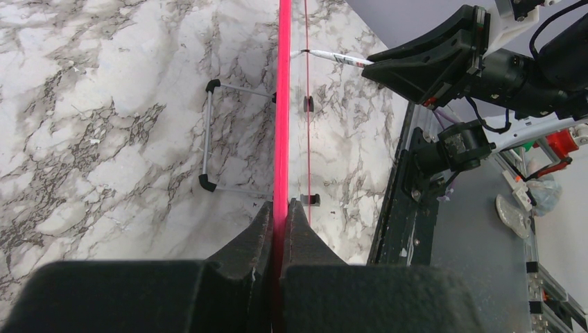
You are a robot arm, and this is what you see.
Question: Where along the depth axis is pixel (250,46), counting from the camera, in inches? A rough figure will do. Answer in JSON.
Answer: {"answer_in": 19}

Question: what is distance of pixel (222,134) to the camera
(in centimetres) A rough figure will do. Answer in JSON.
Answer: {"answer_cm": 41}

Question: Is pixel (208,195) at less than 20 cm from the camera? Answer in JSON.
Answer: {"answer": false}

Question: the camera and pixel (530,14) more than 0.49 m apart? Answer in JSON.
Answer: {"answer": false}

